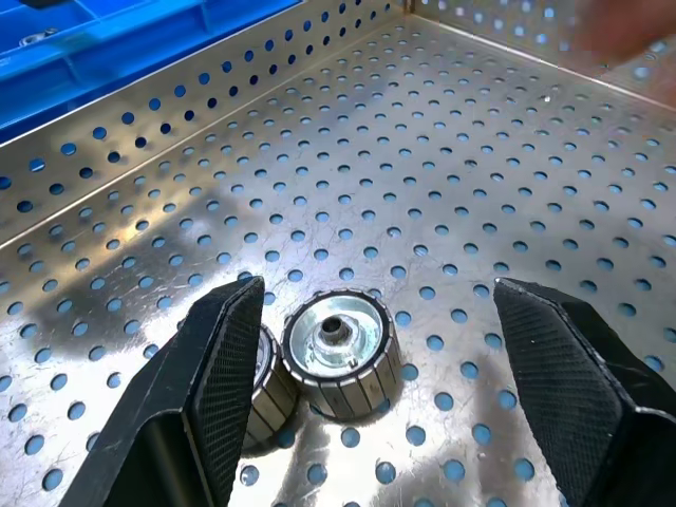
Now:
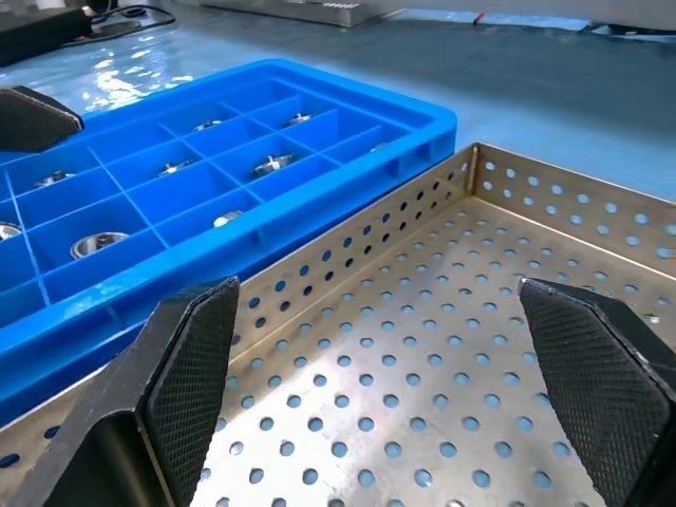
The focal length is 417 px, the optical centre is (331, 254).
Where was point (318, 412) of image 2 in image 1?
[264, 165]
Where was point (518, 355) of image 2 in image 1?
[428, 122]
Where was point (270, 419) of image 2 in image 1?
[225, 172]
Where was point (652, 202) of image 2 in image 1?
out of view
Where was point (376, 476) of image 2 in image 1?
[309, 199]
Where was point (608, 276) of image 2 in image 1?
[513, 67]
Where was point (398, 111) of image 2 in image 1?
out of view
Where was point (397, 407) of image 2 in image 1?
[328, 159]
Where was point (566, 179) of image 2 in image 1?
out of view
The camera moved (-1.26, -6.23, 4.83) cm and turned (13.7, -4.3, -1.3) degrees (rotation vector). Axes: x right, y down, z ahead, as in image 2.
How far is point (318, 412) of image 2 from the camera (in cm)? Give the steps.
In image 1: (264, 165)
Lens distortion: small
With the camera's turn undone = (264, 165) rotated by (-13.7, 4.3, 1.3) degrees = (298, 265)
Parallax in y = 265 - 412 = -147 px
Pixels from centre = 265 - 254 = 11 px
Depth = (focal length * move down - pixels from centre * move ahead) / parallax = (417 * (-6.23) - 11 * 4.83) / (-147) = (-2597.91 - 53.13) / (-147) = -2651.04 / (-147) = 18.0 cm
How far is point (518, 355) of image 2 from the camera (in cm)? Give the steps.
In image 1: (428, 122)
Lens distortion: small
With the camera's turn undone = (428, 122) rotated by (-13.7, 4.3, 1.3) degrees = (458, 227)
Parallax in y = 227 - 355 = -128 px
Pixels from centre = 227 - 254 = -27 px
Depth = (focal length * move down - pixels from centre * move ahead) / parallax = (417 * (-6.23) - (-27) * 4.83) / (-128) = (-2597.91 - (-130.41)) / (-128) = -2467.5 / (-128) = 19.3 cm
